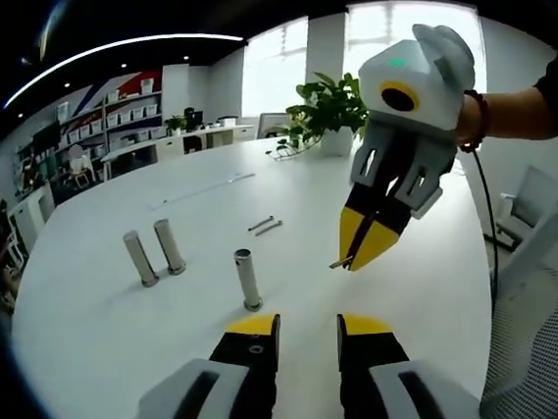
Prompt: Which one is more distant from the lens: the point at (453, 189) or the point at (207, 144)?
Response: the point at (207, 144)

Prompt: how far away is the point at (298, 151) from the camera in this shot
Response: approx. 85.6 cm

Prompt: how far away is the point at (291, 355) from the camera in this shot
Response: approx. 13.6 cm

